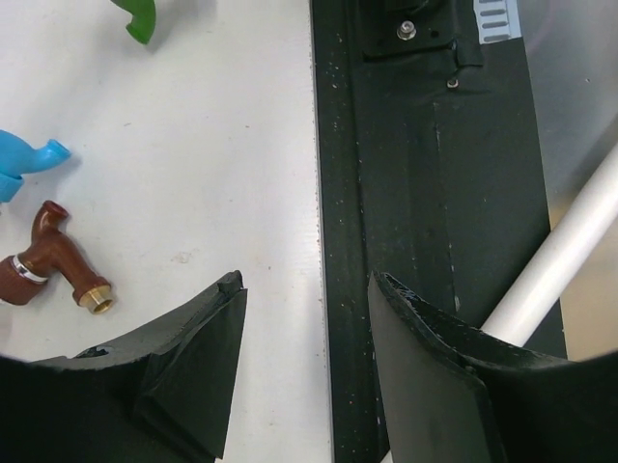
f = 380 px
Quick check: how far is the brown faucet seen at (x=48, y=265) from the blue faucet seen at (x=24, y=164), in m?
0.082 m.
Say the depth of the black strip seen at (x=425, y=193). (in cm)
27.7 cm.
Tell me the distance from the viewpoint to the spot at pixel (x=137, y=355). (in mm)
70 mm.
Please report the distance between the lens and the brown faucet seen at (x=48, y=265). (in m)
0.302 m.
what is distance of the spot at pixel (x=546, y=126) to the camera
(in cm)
26.9 cm.
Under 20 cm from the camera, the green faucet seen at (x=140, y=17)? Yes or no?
No.
